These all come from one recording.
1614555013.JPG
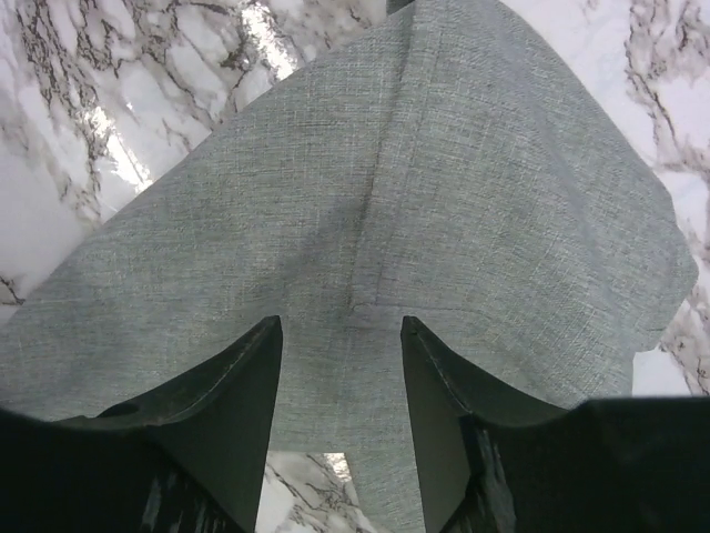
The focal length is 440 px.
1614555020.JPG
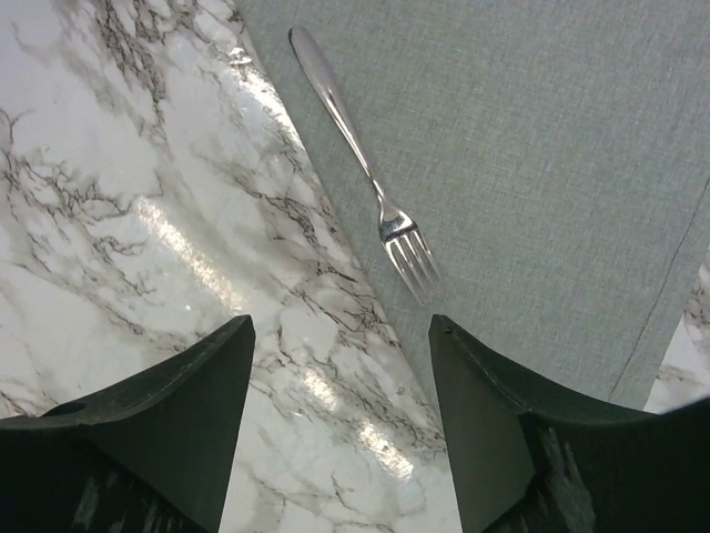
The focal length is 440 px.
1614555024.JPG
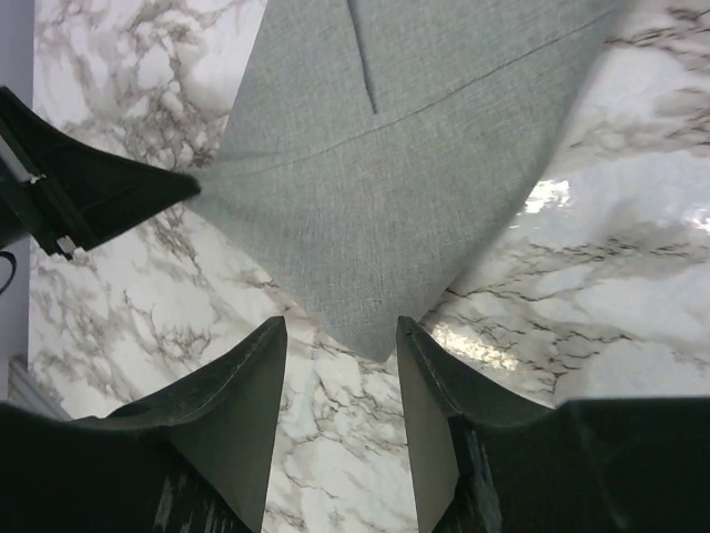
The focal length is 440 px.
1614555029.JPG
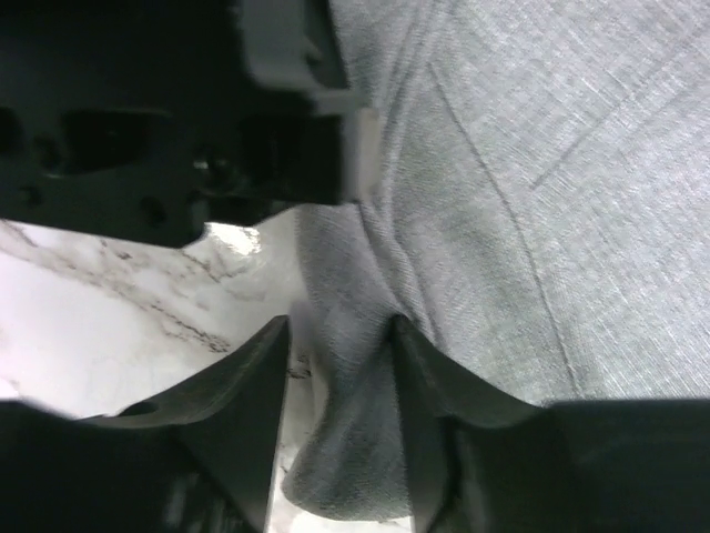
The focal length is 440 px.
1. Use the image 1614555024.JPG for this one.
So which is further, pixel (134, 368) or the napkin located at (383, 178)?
I'd go with pixel (134, 368).
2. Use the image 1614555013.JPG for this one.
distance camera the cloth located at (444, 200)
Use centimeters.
The depth is 17.9 cm.
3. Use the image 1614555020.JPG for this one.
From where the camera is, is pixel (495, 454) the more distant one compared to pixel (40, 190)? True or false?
False
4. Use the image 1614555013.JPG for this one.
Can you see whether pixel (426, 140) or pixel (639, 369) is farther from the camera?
Pixel (639, 369), I'd say.
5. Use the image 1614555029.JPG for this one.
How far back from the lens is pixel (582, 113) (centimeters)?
Around 14.2 cm.
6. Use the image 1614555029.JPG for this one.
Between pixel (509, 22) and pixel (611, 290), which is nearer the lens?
Pixel (509, 22) is closest.
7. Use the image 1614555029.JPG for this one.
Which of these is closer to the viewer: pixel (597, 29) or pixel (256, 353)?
Pixel (256, 353) is nearer the lens.
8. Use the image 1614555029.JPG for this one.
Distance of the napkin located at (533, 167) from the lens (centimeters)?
14.5 cm or so.
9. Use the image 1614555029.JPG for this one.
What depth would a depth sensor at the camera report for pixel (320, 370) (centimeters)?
The depth is 14.9 cm.
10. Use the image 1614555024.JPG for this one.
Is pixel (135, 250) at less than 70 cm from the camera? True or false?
True
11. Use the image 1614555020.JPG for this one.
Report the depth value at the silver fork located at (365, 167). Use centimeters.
It's 28.0 cm away.
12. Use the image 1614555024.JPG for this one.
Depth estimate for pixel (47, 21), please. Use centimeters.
Somewhere near 51.6 cm.
